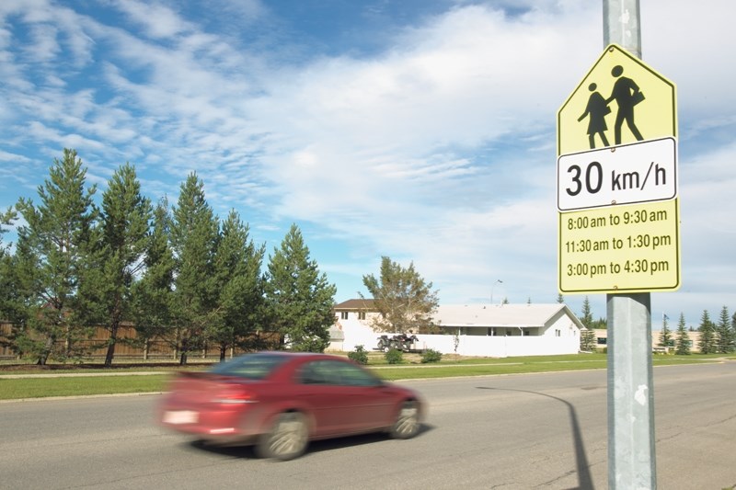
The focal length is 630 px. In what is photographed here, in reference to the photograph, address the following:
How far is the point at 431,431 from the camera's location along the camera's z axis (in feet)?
38.3

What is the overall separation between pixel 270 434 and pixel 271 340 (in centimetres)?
2998

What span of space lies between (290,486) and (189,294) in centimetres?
2658

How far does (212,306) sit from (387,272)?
3277 cm

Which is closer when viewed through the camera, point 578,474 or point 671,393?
point 578,474

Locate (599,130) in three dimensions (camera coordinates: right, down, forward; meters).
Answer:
(1.12, -0.56, 3.03)

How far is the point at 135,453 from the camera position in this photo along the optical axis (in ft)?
28.7

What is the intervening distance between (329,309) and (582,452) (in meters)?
30.6

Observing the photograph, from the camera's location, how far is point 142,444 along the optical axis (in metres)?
9.42

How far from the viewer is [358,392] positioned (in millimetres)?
9984

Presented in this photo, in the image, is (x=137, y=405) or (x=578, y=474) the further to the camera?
(x=137, y=405)

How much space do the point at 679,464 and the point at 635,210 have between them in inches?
319

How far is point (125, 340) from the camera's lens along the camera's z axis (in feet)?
99.4

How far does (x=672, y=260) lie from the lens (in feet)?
8.92

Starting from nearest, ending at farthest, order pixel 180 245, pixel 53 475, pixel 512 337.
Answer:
1. pixel 53 475
2. pixel 180 245
3. pixel 512 337

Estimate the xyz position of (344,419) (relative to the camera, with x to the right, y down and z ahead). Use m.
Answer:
(-0.36, 2.69, 9.68)

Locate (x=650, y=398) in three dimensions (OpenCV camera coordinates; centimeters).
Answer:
(120, 65, 267)

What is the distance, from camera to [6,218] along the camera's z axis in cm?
3403

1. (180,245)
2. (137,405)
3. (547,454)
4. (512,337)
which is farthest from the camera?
(512,337)

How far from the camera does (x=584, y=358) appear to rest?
53.7 m

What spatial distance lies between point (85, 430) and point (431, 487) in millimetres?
6243

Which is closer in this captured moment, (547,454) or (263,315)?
(547,454)

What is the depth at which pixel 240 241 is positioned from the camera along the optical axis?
35.8m
